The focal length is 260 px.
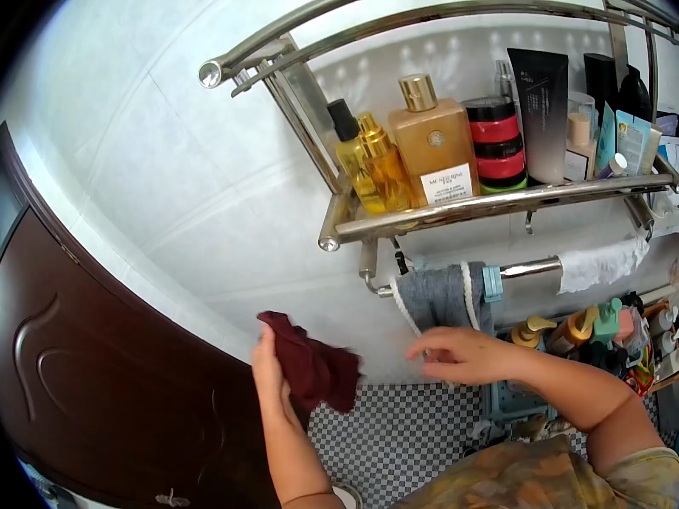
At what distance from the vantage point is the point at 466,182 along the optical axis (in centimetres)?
23.0

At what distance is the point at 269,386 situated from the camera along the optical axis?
319 mm

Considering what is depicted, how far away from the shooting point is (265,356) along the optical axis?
334mm

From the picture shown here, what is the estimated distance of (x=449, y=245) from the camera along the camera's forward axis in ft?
1.503

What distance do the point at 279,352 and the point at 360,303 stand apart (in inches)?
15.88

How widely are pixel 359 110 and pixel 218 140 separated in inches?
9.14

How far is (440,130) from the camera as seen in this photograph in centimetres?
19.4

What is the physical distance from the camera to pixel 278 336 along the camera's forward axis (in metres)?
0.356

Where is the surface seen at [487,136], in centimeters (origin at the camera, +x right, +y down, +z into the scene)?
(13.4, -11.3, 19.7)

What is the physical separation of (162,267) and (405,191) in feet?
2.807

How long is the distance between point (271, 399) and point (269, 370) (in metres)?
0.043

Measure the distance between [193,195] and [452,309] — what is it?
52.3cm

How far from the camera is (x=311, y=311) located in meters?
0.773

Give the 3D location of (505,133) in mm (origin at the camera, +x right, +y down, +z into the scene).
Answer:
(153, -118, 191)

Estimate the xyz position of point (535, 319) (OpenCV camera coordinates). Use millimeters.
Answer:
(345, 115, 356)

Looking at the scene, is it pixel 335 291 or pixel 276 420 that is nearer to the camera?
pixel 276 420

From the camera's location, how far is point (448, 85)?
25.2cm

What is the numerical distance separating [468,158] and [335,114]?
5.56 inches

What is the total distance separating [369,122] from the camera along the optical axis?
21.3 cm
